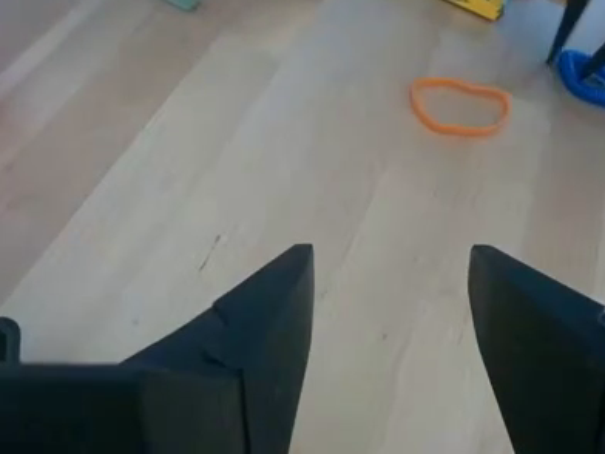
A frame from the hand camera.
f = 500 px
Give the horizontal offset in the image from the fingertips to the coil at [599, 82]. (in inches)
Right 7.0 in

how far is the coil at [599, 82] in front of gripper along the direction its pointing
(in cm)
Around 27.4 cm

